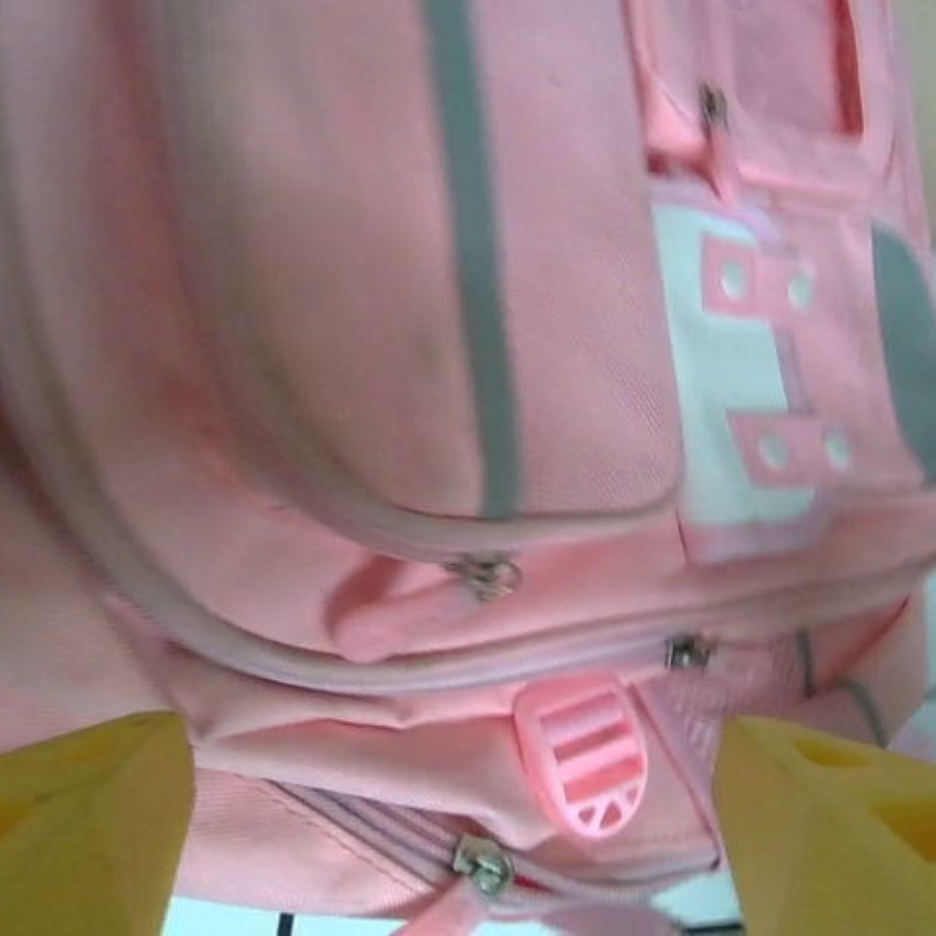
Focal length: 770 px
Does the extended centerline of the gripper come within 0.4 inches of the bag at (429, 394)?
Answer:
no
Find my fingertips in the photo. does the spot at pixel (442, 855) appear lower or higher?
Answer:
In the photo, the spot at pixel (442, 855) appears lower than the fingertips.
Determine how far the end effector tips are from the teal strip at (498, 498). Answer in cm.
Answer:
Something like 6 centimeters.
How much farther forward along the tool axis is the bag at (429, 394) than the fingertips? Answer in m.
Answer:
About 0.07 meters along the axis.
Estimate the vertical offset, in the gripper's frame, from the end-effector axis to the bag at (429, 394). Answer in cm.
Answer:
You'd move 2 centimeters up.
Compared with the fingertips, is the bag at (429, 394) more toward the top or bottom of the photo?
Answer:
The bag at (429, 394) is nearer the top of the photo than the fingertips.
